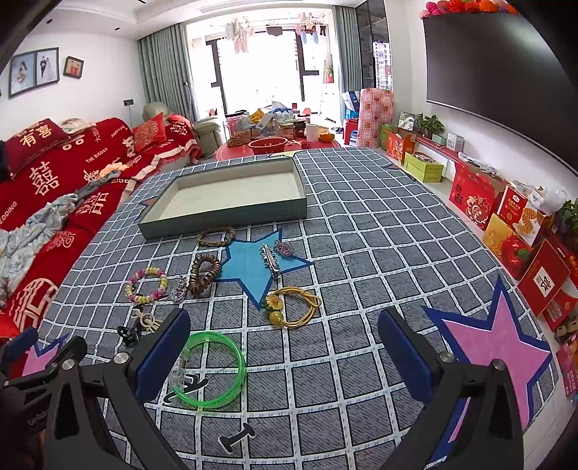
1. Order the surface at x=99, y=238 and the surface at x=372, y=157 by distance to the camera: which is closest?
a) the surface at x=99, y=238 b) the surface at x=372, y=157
a
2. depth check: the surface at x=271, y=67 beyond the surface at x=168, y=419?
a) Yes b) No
a
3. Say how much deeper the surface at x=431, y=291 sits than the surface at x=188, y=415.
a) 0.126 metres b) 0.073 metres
b
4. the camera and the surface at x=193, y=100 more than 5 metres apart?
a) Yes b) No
b
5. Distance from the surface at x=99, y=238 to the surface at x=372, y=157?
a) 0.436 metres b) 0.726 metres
b
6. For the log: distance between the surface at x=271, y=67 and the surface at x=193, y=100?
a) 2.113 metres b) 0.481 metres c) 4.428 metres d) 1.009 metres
a
